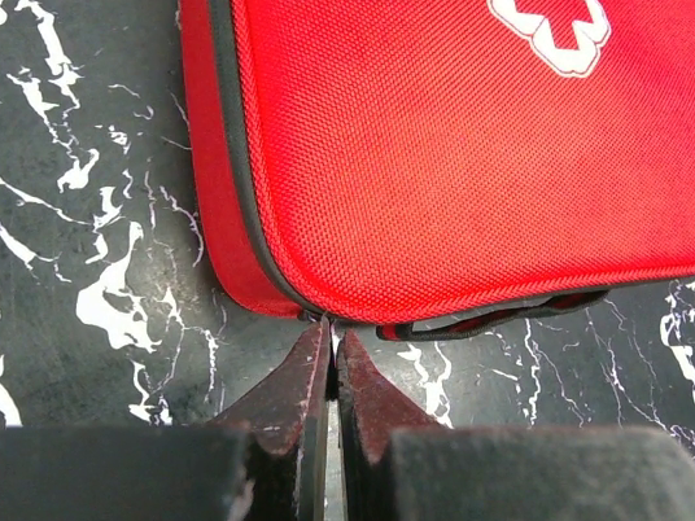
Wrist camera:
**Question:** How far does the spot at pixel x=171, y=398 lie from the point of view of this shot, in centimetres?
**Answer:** 22.5 centimetres

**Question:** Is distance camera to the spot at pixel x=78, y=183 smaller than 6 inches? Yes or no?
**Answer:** no

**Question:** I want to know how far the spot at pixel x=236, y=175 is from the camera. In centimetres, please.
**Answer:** 15.1 centimetres

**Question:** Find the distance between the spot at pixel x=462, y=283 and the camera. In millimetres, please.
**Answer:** 167 millimetres

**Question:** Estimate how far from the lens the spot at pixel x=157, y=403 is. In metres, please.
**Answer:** 0.223 metres

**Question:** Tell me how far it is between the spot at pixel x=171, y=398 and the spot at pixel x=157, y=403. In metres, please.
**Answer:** 0.006 metres

